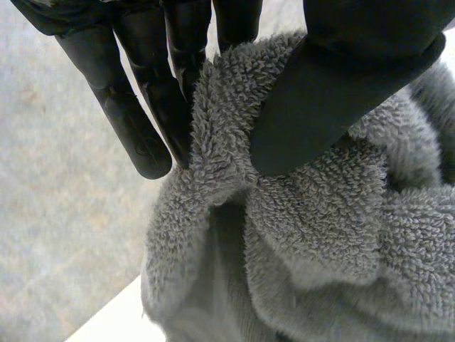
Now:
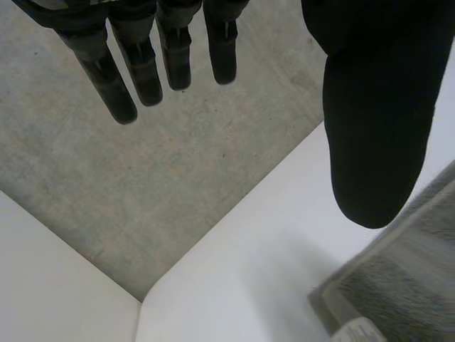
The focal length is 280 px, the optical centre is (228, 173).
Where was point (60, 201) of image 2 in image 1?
out of view
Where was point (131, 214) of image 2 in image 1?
[39, 266]
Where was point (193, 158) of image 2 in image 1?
[118, 208]
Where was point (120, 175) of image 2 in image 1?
[32, 222]
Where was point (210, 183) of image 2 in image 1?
[134, 234]
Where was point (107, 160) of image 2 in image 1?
[19, 205]
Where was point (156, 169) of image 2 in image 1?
[75, 218]
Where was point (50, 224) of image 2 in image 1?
out of view
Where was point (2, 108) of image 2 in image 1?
out of view
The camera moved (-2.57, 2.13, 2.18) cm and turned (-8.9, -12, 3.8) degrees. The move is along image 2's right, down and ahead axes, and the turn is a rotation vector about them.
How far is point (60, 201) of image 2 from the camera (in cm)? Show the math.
In image 1: out of view, so can't triangulate
Depth ≈ 56.3 cm
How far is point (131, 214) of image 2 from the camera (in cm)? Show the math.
In image 1: (39, 266)
Lens distortion: small
Corrected for the turn = (39, 266) rotated by (8.9, 12, -3.8) degrees = (124, 221)
Parallax in x = 124 − 131 = -7 px, too small to triangulate
Depth ≈ 59.4 cm
